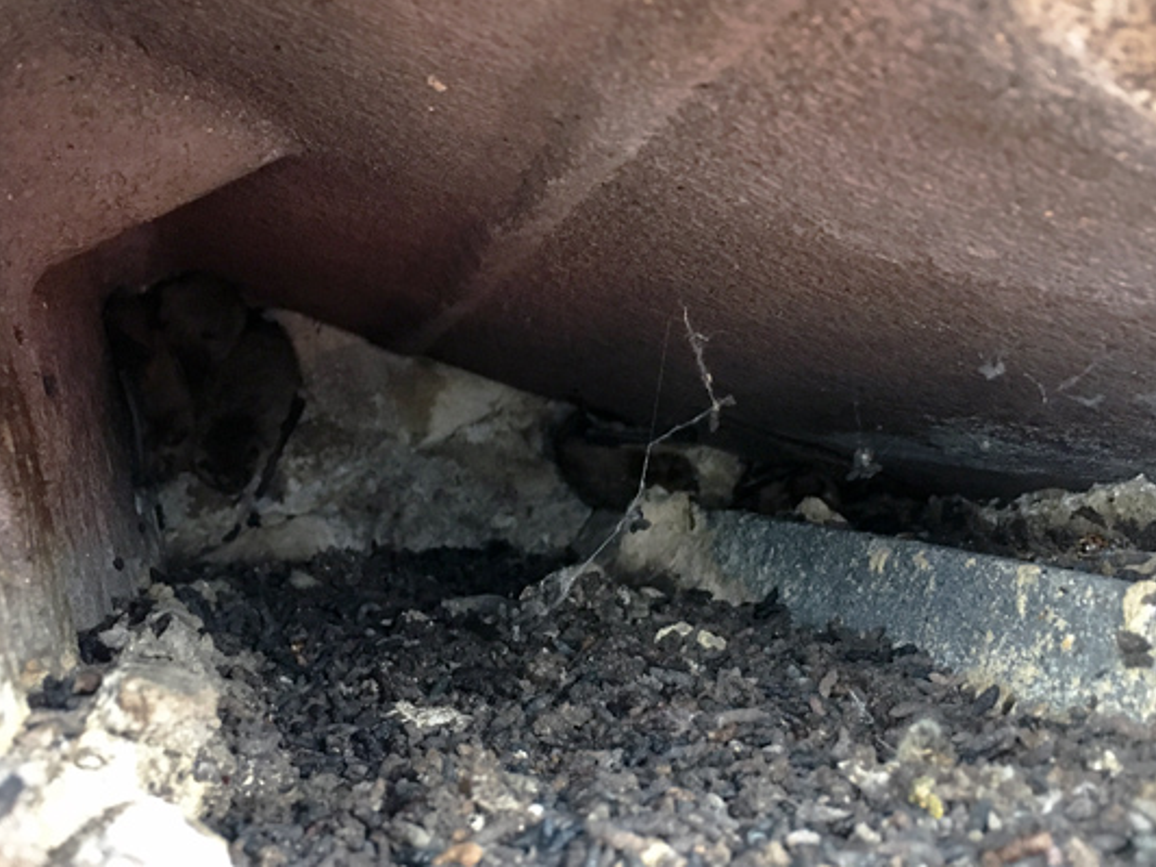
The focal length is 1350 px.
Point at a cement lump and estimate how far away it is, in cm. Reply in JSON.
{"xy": [390, 466], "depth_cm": 31.5}
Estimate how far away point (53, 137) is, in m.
0.182
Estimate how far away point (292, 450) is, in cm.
31.1
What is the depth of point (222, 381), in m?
0.295
